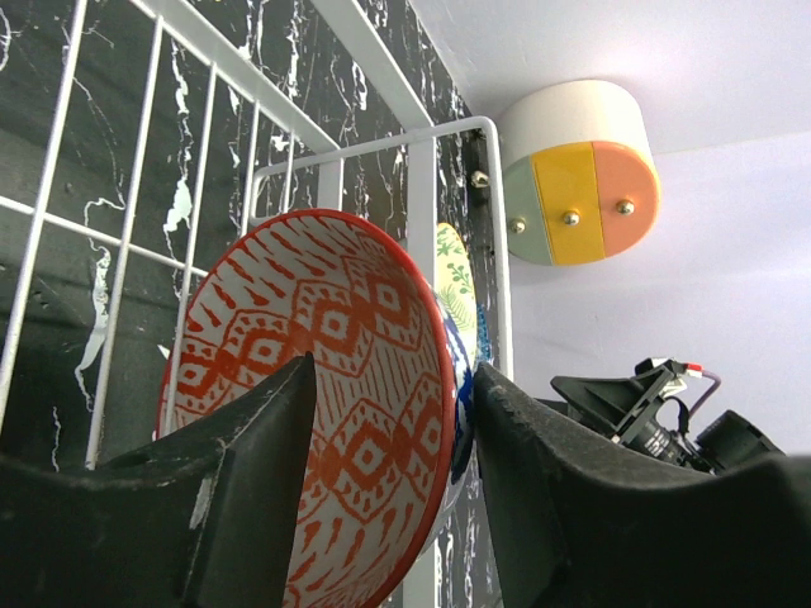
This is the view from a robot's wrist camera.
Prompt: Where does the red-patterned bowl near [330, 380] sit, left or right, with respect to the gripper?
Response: Left

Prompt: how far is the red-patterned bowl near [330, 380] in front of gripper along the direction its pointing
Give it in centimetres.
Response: About 1.3 centimetres

